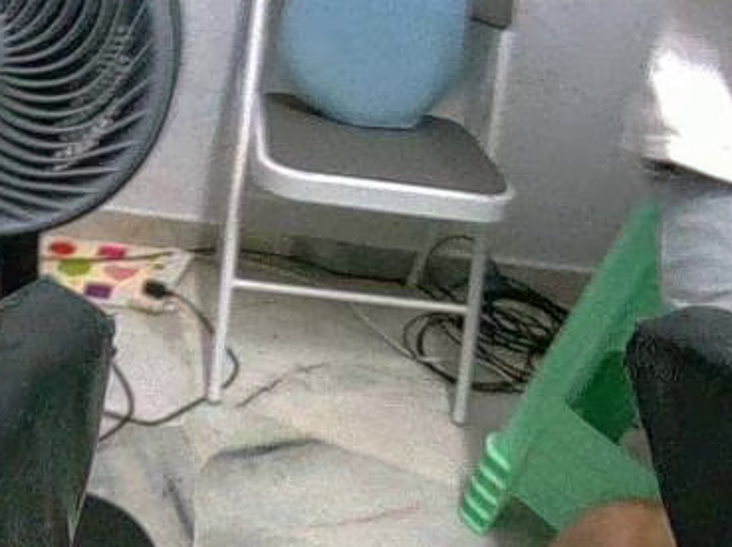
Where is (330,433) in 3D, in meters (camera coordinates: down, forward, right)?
(0.240, 1.202, -0.055)

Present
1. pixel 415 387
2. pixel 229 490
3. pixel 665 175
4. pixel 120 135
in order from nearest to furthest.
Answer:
pixel 120 135
pixel 665 175
pixel 229 490
pixel 415 387

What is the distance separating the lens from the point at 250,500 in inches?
41.88

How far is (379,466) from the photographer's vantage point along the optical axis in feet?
3.827

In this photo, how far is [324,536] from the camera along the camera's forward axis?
3.416 ft

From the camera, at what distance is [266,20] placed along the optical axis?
4.211 feet

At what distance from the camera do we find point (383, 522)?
1.083 m

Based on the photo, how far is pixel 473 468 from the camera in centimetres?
120.9

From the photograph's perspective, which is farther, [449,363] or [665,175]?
[449,363]

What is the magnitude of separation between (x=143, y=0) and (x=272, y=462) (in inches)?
30.58

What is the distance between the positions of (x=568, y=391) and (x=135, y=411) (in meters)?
0.603

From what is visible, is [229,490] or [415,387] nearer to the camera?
[229,490]

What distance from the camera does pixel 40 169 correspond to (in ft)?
1.666

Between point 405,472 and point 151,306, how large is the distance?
1.713 feet

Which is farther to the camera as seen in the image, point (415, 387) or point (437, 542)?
point (415, 387)

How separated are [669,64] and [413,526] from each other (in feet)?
2.151

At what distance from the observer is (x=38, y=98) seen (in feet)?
1.605

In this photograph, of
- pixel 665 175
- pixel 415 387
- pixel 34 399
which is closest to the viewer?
pixel 34 399

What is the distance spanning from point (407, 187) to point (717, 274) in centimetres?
48.0

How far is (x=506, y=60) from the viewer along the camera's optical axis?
131.6cm

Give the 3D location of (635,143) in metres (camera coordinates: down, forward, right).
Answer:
(-0.126, 0.812, 0.262)

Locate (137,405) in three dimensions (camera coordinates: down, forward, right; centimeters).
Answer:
(19.5, 116.0, -33.6)

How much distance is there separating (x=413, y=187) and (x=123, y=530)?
57.9 cm
